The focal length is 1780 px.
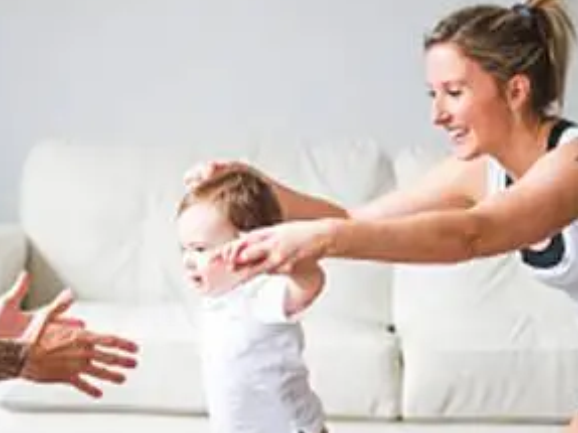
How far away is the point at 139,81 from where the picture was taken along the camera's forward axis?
4.76 m

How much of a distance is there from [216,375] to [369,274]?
3.93ft

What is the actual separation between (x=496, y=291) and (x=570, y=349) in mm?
569

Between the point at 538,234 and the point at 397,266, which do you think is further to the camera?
the point at 397,266

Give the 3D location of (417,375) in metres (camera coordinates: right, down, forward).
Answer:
(0.26, 0.32, 3.65)

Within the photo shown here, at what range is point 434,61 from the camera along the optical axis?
304cm

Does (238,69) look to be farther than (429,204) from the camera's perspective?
Yes

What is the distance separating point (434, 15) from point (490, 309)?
3.17 feet

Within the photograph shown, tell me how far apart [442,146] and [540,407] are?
1163mm

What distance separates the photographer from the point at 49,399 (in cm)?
366

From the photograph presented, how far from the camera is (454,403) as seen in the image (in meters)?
3.65

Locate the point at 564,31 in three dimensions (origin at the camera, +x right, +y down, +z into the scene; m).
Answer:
(0.46, -0.31, 3.07)

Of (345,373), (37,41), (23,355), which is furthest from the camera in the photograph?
(37,41)

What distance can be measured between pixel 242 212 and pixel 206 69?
1799 mm

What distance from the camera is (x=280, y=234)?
2411mm

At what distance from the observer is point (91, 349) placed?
2.56 metres

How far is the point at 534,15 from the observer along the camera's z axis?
303cm

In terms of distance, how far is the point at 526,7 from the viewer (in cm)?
305

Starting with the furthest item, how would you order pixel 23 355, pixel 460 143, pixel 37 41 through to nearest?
pixel 37 41, pixel 460 143, pixel 23 355

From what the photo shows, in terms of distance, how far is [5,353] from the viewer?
2.51 m

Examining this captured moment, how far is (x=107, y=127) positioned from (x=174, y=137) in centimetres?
18

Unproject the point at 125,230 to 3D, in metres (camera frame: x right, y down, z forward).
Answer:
(-0.39, 0.03, 4.30)

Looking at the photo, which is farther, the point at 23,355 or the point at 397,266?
the point at 397,266
